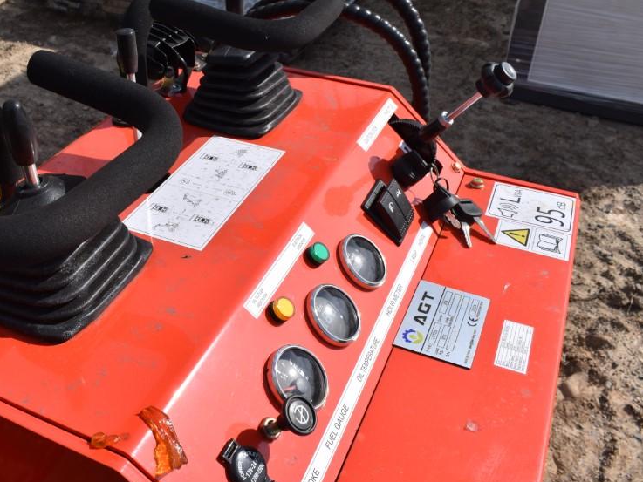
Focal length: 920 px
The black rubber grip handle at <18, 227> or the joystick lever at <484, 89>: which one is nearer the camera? The black rubber grip handle.
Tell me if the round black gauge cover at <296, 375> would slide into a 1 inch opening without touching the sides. No.
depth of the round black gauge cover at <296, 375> 32.8 inches.
